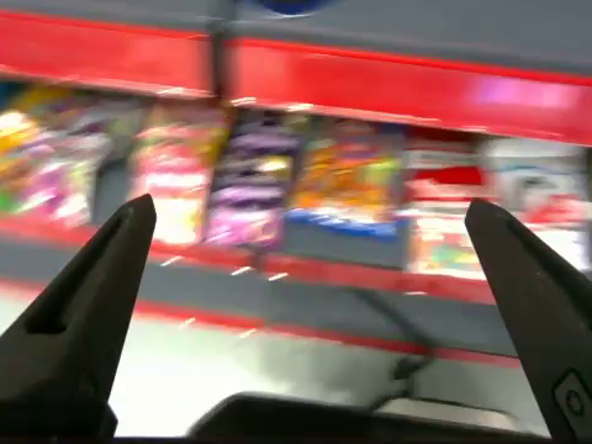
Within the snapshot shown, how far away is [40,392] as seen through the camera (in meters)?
0.066

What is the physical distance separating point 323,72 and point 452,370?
990mm

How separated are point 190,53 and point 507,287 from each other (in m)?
0.220

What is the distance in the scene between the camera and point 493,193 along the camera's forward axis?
61.2 cm

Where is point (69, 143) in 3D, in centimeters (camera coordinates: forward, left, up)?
(65.7, 37.4, 12.9)

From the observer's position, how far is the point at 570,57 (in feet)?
0.764

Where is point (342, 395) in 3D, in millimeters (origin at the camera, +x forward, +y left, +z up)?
(973, -111, -419)

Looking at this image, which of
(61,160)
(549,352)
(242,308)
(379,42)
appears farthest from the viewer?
(242,308)

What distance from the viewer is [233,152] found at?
66.1 centimetres

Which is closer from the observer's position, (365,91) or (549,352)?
(549,352)

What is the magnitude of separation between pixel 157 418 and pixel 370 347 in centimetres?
54.3

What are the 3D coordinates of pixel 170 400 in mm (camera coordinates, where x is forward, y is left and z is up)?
(952, 301, -429)

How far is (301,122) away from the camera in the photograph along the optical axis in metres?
0.663

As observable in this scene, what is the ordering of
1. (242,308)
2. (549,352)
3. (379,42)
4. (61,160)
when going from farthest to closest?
(242,308) → (61,160) → (379,42) → (549,352)

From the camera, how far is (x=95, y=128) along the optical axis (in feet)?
2.206

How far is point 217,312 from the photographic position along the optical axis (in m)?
0.976

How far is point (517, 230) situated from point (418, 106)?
163 mm

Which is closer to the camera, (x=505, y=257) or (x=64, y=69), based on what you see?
(x=505, y=257)

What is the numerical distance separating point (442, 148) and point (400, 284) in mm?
230

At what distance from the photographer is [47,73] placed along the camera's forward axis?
0.895ft

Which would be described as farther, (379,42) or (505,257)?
(379,42)

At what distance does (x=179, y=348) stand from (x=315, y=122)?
0.659 metres

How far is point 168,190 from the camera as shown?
61.8cm
